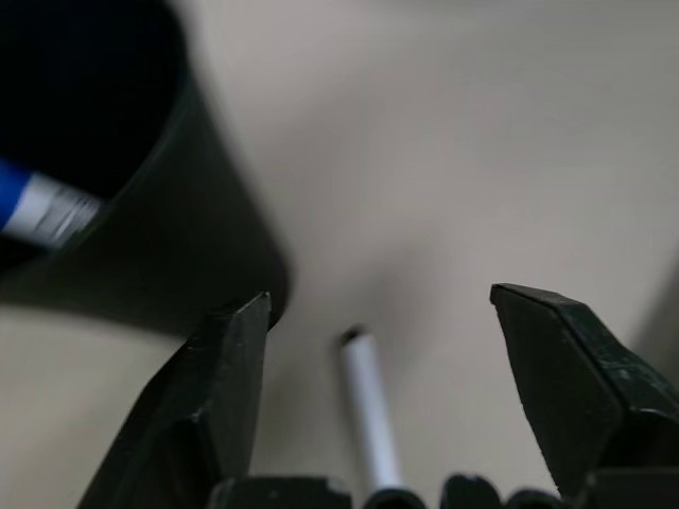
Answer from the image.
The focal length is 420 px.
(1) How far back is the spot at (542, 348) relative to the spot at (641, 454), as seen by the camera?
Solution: 20 mm
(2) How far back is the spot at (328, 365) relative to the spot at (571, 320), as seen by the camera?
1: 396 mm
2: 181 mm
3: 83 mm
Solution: 3: 83 mm
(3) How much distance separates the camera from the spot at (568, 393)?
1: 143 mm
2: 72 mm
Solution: 2: 72 mm
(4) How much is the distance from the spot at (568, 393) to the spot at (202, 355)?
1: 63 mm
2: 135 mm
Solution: 1: 63 mm
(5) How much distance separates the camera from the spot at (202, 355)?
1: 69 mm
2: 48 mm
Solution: 1: 69 mm
